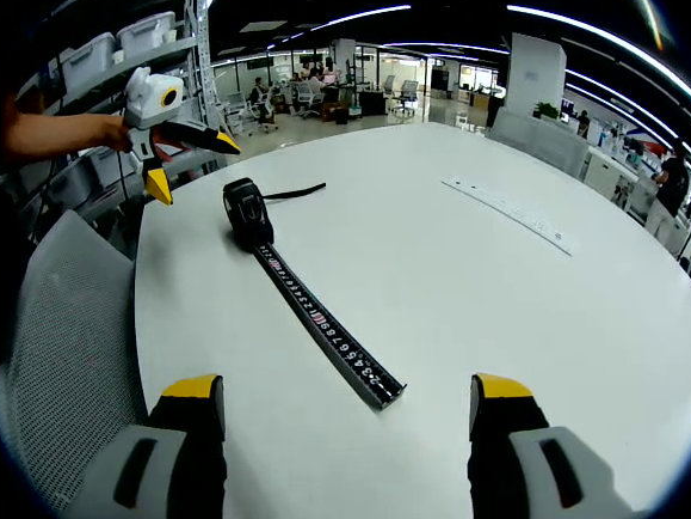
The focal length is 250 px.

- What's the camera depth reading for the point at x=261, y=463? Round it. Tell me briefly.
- About 14 centimetres.
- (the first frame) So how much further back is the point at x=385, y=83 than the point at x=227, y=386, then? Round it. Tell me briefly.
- About 462 centimetres.
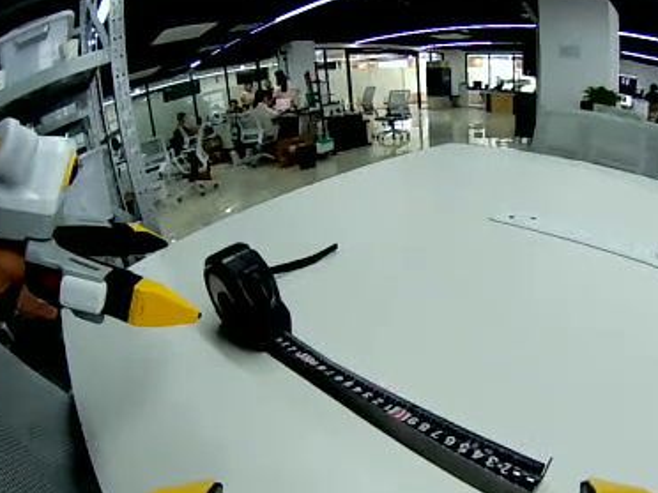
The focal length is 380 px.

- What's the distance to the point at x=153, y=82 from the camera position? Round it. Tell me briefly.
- 555 centimetres or so.
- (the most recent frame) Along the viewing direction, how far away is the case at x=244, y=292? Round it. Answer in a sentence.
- It's 31 centimetres away.
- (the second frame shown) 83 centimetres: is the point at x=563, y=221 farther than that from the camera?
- Nope
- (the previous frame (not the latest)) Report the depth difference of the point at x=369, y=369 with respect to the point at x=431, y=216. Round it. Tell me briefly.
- Looks like -19 centimetres.
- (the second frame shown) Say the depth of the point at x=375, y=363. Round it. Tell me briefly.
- Estimated at 29 centimetres.
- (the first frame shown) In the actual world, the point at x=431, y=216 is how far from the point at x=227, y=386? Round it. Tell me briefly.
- Looks like 36 centimetres.
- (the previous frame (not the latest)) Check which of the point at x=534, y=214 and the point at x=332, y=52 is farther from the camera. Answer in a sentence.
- The point at x=332, y=52 is the farther one.
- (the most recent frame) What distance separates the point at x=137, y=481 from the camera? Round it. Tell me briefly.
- Approximately 21 centimetres.
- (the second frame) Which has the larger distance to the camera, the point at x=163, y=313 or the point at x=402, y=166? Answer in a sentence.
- The more distant is the point at x=402, y=166.
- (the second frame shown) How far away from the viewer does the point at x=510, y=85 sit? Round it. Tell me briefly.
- 520 centimetres.
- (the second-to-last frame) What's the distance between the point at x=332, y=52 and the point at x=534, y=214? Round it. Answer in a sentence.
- The distance is about 673 centimetres.
